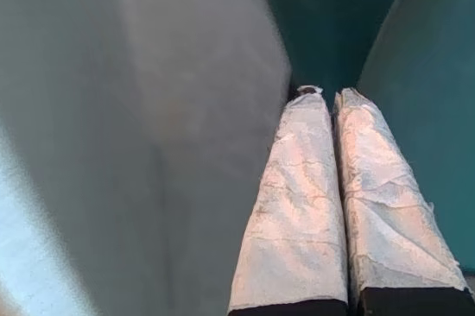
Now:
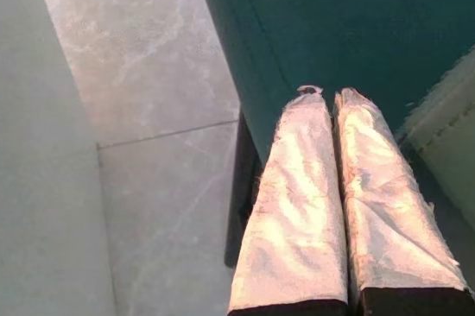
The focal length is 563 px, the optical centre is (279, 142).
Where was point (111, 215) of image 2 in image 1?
[167, 205]
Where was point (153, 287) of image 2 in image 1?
[200, 266]
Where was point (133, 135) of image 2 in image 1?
[186, 140]
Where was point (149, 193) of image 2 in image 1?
[199, 189]
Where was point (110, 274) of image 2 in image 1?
[165, 253]
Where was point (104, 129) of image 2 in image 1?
[162, 135]
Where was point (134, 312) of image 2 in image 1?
[184, 284]
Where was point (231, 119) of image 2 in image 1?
[271, 130]
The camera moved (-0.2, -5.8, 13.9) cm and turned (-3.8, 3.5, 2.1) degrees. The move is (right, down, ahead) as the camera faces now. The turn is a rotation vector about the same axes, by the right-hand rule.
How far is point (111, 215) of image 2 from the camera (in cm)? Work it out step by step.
Match in image 1: (167, 205)
Lens distortion: small
With the camera's turn undone = (167, 205) rotated by (3.8, -3.5, -2.1) degrees = (133, 173)
Disparity in y = 173 − 215 = -42 px
Pixels from centre = 173 − 142 = 31 px
Depth = (focal length × move down − pixels from centre × move ahead) / disparity = (563 × (-5.8) − 31 × 13.9) / (-42) = (-3265.4 − 430.9) / (-42) = -3696.3 / (-42) = 88.0 cm
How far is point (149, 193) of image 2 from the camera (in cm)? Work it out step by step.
Match in image 1: (199, 189)
Lens distortion: small
With the camera's turn undone = (199, 189) rotated by (3.8, -3.5, -2.1) degrees = (165, 155)
Disparity in y = 155 − 193 = -38 px
Pixels from centre = 155 − 142 = 13 px
Depth = (focal length × move down − pixels from centre × move ahead) / disparity = (563 × (-5.8) − 13 × 13.9) / (-38) = (-3265.4 − 180.7) / (-38) = -3446.1 / (-38) = 90.7 cm
